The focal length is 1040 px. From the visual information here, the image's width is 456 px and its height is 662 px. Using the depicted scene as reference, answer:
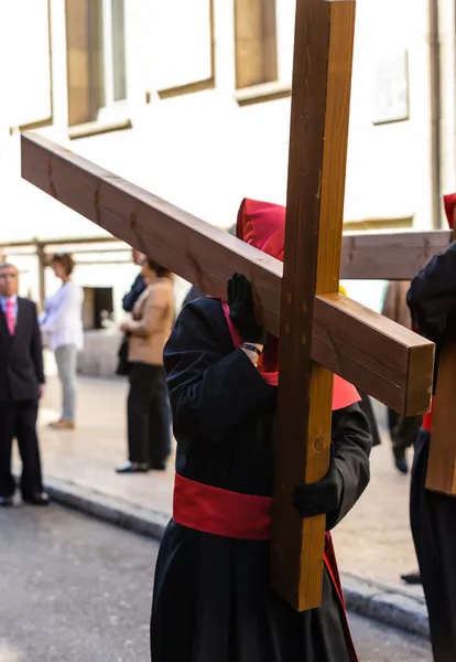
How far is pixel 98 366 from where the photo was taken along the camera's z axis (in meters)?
15.2

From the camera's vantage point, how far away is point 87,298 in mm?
15758

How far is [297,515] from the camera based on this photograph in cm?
232

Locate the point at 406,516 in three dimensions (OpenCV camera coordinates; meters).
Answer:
(1.15, 1.19, 6.66)

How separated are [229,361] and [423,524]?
1.53 m

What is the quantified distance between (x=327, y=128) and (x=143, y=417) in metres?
6.26

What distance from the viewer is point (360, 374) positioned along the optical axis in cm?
209

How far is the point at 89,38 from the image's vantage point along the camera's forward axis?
14992 millimetres

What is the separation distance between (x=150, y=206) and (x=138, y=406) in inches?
228

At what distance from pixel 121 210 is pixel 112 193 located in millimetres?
50

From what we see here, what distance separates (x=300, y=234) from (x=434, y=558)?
1802mm

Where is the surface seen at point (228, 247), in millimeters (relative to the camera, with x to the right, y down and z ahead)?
(1, -192, 2396)

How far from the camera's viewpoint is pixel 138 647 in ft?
15.0

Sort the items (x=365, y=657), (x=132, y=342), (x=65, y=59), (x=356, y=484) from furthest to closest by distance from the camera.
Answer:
(x=65, y=59), (x=132, y=342), (x=365, y=657), (x=356, y=484)

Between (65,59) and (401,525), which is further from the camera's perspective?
(65,59)

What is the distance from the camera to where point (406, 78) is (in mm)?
9625

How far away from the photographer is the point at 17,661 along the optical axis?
14.3 feet

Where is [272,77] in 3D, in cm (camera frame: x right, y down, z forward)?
(50, -282, 1157)

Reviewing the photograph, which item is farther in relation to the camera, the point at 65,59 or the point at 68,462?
the point at 65,59

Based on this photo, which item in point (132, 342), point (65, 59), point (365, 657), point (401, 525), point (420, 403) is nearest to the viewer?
point (420, 403)

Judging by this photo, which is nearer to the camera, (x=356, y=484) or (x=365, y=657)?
(x=356, y=484)

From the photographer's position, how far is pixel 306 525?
232 centimetres

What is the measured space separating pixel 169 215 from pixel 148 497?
16.5ft
